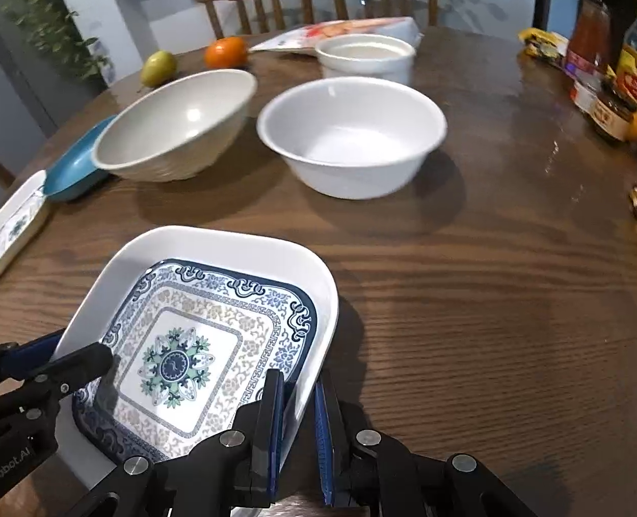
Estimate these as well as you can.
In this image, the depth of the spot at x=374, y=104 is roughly 21.6 cm.
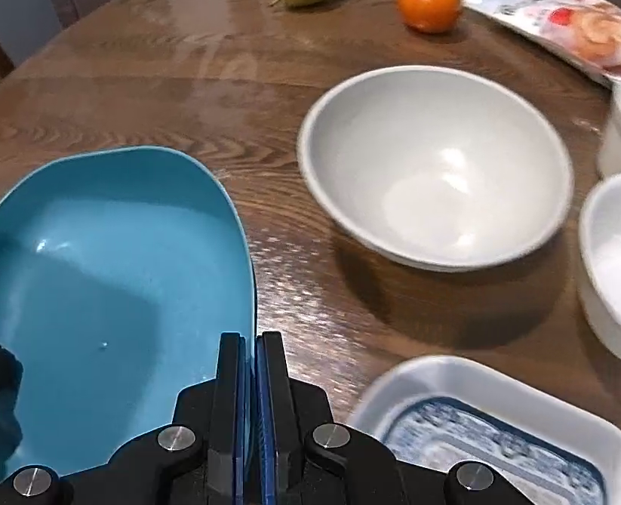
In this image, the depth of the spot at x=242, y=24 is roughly 41.8 cm.
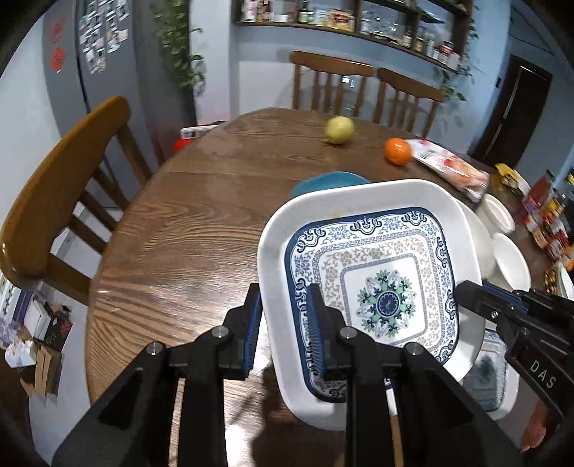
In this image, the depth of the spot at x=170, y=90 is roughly 83.2 cm.
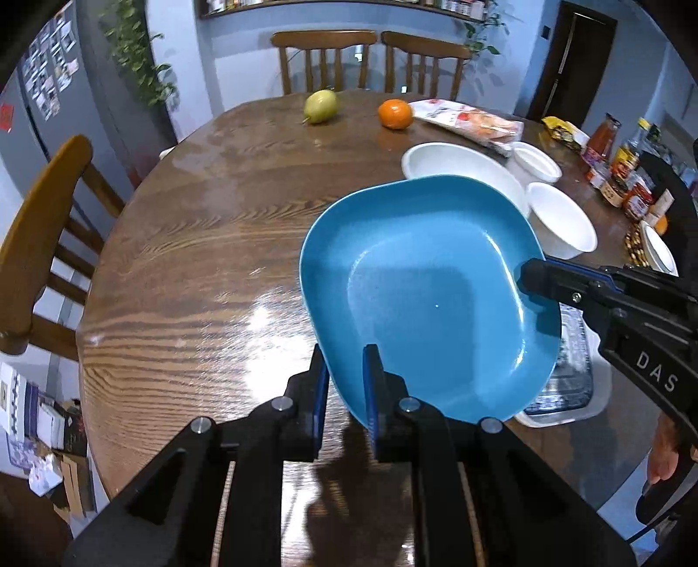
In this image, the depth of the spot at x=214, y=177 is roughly 31.5 cm.
